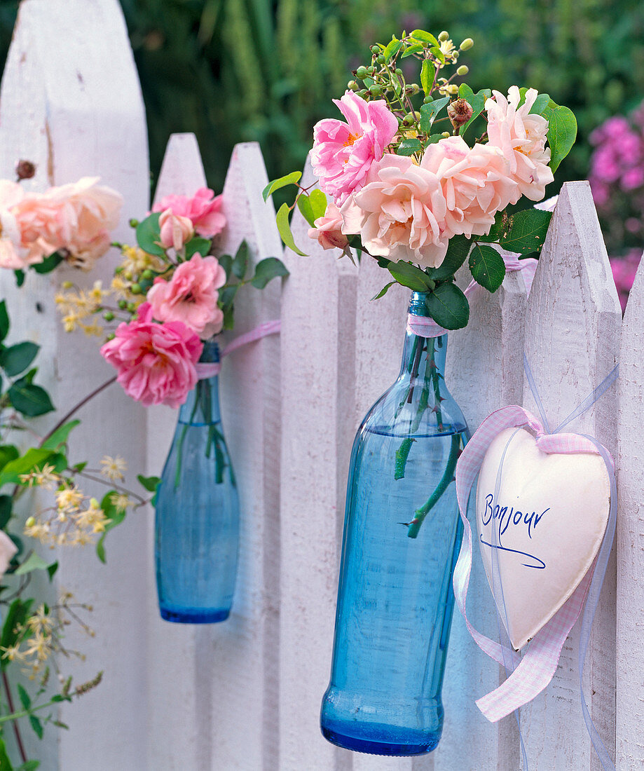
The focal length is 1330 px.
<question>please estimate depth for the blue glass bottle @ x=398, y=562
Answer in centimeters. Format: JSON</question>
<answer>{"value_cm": 89.4}</answer>
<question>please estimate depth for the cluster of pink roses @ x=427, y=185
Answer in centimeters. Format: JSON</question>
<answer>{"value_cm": 78.6}</answer>
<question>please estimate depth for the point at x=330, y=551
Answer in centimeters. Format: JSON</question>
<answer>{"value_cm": 105.0}</answer>
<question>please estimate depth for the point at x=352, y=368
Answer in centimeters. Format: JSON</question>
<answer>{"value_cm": 104.1}</answer>
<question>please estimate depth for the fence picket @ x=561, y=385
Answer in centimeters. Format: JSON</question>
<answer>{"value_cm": 85.4}</answer>
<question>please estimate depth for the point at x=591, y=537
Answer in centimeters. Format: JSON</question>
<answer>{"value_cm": 78.9}</answer>
